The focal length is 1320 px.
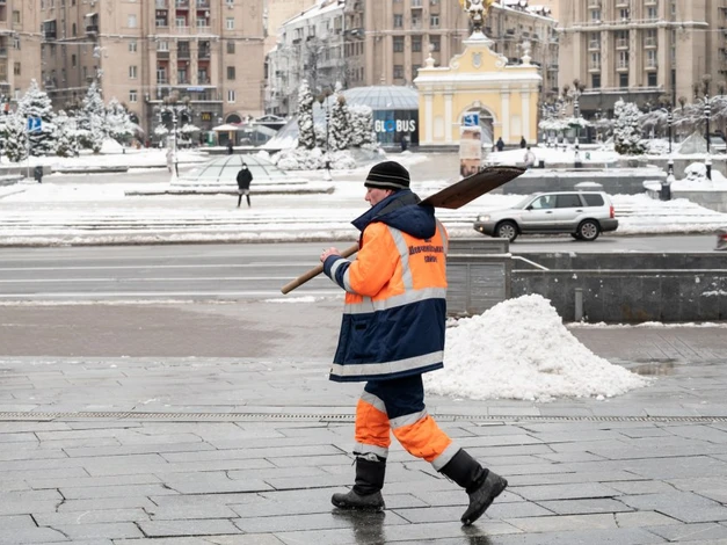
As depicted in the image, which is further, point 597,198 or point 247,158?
point 247,158

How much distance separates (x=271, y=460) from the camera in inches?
332

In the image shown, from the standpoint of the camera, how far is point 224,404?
10.6 m

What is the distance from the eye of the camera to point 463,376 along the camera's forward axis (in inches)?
436

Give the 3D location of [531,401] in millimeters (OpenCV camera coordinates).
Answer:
(1336, 1028, 10517)

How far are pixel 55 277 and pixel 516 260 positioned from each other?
10.3 m

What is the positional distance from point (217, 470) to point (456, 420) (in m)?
2.33

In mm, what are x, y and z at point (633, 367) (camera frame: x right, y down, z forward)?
(2614, 915, 12827)

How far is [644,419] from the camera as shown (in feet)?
32.3

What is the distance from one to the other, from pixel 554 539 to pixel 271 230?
98.1 feet

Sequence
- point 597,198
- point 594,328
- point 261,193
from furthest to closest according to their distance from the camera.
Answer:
point 261,193, point 597,198, point 594,328

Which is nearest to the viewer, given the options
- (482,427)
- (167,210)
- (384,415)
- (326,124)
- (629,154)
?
(384,415)

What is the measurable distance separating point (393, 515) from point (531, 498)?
0.84 meters

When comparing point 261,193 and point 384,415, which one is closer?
point 384,415

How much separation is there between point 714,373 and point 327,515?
6239mm

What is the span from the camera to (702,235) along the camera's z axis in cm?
3587

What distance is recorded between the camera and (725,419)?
9.79 meters

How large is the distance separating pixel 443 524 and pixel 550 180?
41.4 m

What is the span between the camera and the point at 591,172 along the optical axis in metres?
49.1

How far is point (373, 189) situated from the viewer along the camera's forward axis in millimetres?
7034

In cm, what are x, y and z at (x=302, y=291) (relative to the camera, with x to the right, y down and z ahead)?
(-101, 32, 2173)

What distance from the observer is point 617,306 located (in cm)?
1686
